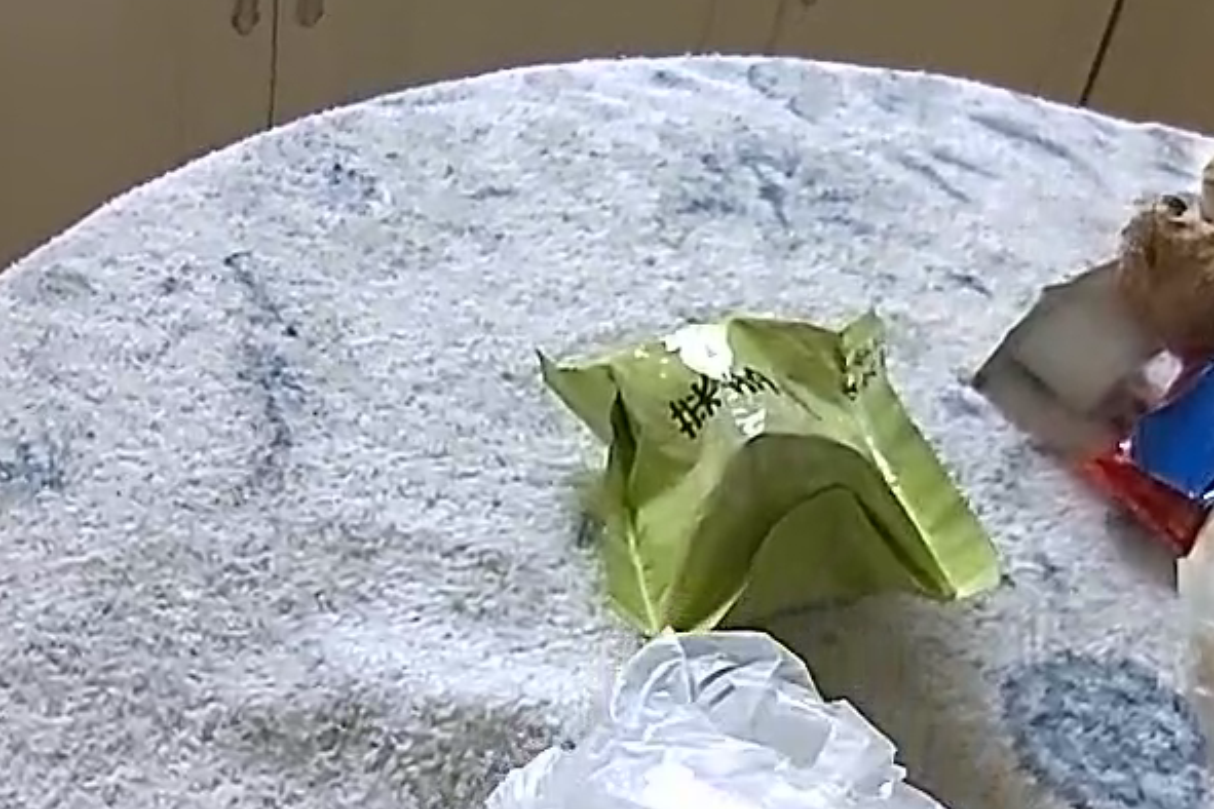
(1) Quick check: the green snack bag at <771, 473> wider than 11 centimeters? (yes/no)
Solution: No
(2) Estimate the distance between the camera and the green snack bag at <771, 473>. [centimeters] A rough figure will do.
Solution: 21 centimeters
